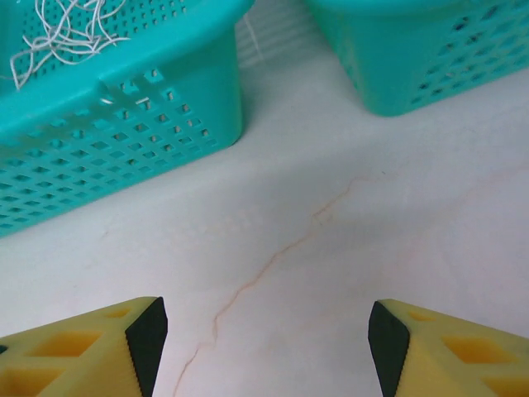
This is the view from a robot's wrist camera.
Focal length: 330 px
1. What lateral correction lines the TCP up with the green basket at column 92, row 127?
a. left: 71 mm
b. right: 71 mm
a
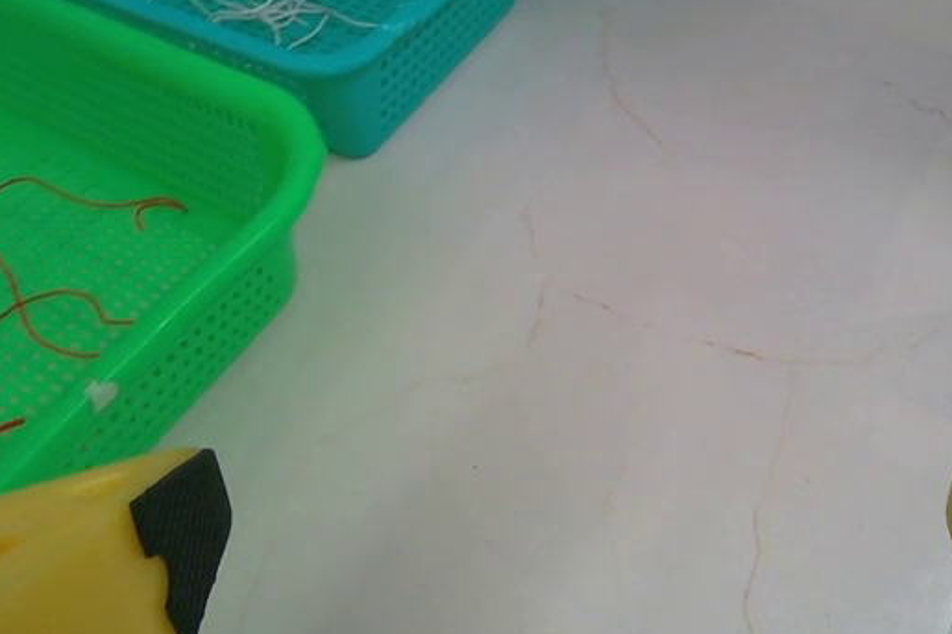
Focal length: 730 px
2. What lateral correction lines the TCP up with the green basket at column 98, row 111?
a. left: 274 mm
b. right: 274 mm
a
